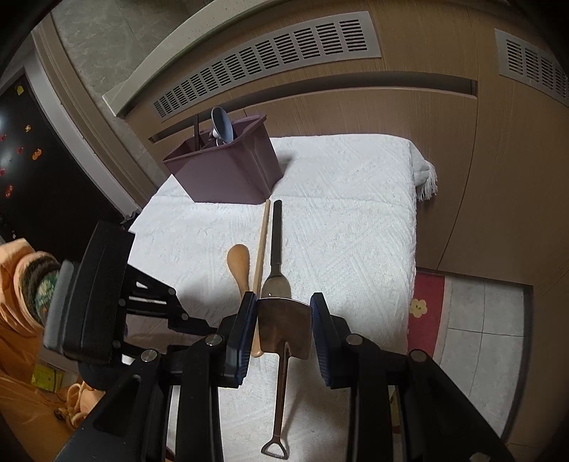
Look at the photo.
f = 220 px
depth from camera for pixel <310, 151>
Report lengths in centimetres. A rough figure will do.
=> About 35 cm.
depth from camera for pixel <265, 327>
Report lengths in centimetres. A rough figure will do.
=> About 11 cm.
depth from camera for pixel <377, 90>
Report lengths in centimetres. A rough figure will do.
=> About 26 cm.
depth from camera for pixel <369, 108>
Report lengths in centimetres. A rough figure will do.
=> About 29 cm.
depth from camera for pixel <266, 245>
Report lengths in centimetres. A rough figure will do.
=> About 26 cm.
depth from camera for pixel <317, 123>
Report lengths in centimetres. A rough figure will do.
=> About 36 cm.
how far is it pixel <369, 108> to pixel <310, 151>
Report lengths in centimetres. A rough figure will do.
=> About 13 cm.
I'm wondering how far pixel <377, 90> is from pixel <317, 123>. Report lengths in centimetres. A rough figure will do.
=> About 13 cm.
